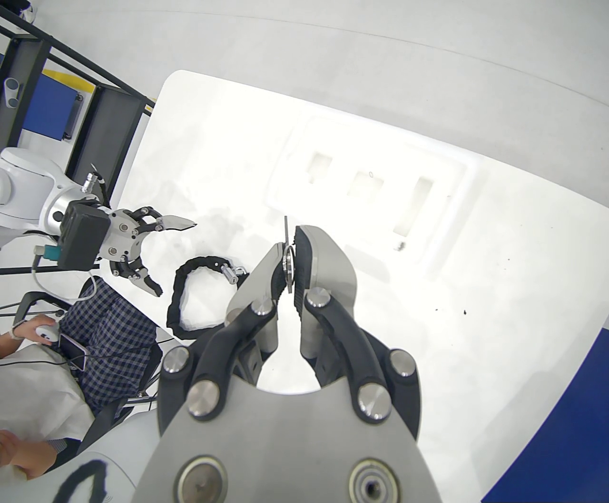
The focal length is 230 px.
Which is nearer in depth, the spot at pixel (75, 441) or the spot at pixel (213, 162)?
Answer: The spot at pixel (213, 162).
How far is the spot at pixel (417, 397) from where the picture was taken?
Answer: 0.062 metres.
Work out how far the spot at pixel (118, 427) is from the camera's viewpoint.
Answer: 0.382 metres.
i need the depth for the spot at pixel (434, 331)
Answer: 0.372 metres.
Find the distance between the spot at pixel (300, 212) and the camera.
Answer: 0.408 metres.
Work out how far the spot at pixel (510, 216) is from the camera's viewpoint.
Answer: 0.344 metres.
